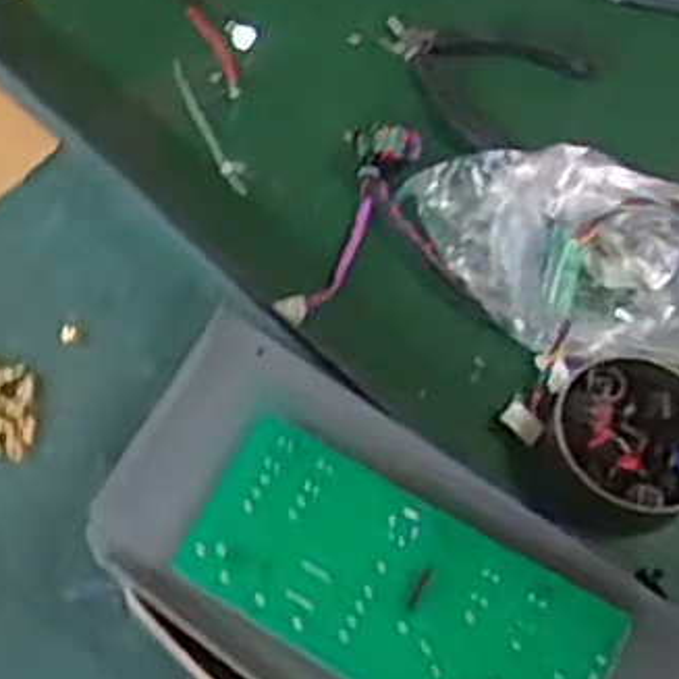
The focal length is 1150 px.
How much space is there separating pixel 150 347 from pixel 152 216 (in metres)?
0.08

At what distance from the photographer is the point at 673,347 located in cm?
73.9

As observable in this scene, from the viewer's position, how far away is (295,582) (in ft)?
1.85

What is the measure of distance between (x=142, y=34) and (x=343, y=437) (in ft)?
1.42

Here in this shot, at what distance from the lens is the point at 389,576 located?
22.43 inches

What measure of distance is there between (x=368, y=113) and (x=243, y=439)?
33.5 cm

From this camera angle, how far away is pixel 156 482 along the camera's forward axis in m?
0.59

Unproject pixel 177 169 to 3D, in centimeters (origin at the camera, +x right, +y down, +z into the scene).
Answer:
(-11.5, -12.1, 80.6)

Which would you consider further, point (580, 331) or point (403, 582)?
point (580, 331)

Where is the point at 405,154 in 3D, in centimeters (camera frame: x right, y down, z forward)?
(4.6, -12.9, 80.2)

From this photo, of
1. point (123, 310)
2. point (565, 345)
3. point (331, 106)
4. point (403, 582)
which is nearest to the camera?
point (403, 582)

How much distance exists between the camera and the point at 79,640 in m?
0.61

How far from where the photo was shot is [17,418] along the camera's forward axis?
64.4 centimetres

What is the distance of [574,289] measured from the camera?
30.39 inches

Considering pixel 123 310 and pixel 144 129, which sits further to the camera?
pixel 144 129

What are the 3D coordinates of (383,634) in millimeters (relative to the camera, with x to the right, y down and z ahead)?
(19, 134, 558)

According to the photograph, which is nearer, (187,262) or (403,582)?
(403,582)

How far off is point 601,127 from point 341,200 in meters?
0.21

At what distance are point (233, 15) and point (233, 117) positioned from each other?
0.389 ft

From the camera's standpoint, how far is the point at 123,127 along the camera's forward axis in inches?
32.34

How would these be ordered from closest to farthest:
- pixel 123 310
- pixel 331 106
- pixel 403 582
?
pixel 403 582
pixel 123 310
pixel 331 106

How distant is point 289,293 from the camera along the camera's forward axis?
765mm

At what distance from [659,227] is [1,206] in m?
0.44
